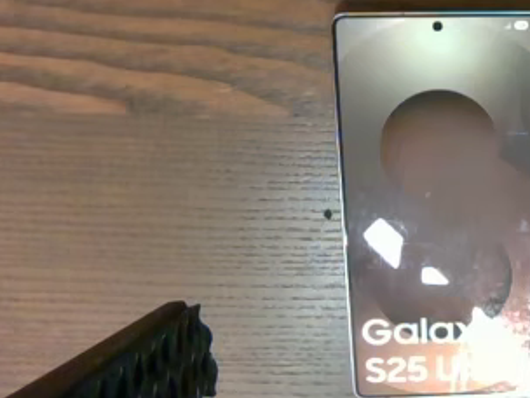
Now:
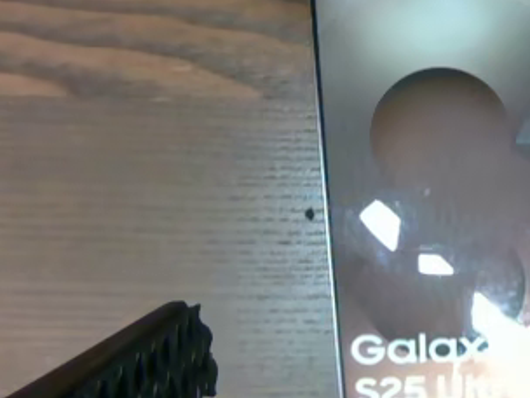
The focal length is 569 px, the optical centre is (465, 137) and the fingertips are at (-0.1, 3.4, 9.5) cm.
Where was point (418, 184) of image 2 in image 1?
[420, 188]
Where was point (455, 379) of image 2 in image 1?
[452, 359]
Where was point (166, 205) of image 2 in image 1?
[205, 205]
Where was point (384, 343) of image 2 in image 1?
[391, 326]
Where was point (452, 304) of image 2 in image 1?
[449, 293]
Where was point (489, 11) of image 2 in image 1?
[479, 43]
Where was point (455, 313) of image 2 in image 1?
[452, 300]
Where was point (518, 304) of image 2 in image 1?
[505, 293]
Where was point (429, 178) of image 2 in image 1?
[430, 184]
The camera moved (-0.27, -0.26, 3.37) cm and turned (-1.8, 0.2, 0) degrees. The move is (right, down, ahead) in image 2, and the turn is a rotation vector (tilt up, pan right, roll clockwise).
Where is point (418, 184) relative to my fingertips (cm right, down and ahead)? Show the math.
In image 1: (420, 188)
Lens distortion: small
Without the rotation = (420, 188) rotated by (1.8, -0.2, 0) degrees = (418, 170)
Disparity in y = 170 - 184 = -14 px
Pixels from centre = 170 - 137 = 33 px
Depth = (focal length * move down - pixels from centre * move ahead) / disparity = (569 * (-0.26) - 33 * 3.37) / (-14) = (-147.94 - 111.21) / (-14) = -259.15 / (-14) = 18.5 cm
Right of the camera = (x - centre x) * depth / focal length = (418 - 465) * 18.5 / 569 = -1.5 cm
Down from the camera = (y - centre y) * depth / focal length = (184 - 137) * 18.5 / 569 = 1.5 cm
Offset = (right, down, depth) - fingertips = (-1.5, 1.5, 18.5) - (-0.1, 3.4, 9.5) = (-1.4, -1.9, 9.0) cm
Between the fingers? no
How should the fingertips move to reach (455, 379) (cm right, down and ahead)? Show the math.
In image 1: (452, 359)
Lens distortion: small
Without the rotation = (452, 359) rotated by (1.8, -0.2, 0) degrees = (450, 339)
Disparity in y = 339 - 379 = -40 px
Pixels from centre = 339 - 137 = 202 px
Depth = (focal length * move down - pixels from centre * move ahead) / disparity = (569 * (-0.26) - 202 * 3.37) / (-40) = (-147.94 - 680.74) / (-40) = -828.68 / (-40) = 20.7 cm
Right of the camera = (x - centre x) * depth / focal length = (455 - 465) * 20.7 / 569 = -0.4 cm
Down from the camera = (y - centre y) * depth / focal length = (379 - 137) * 20.7 / 569 = 8.8 cm
Offset = (right, down, depth) - fingertips = (-0.4, 8.8, 20.7) - (-0.1, 3.4, 9.5) = (-0.3, 5.4, 11.2) cm
Between the fingers? no
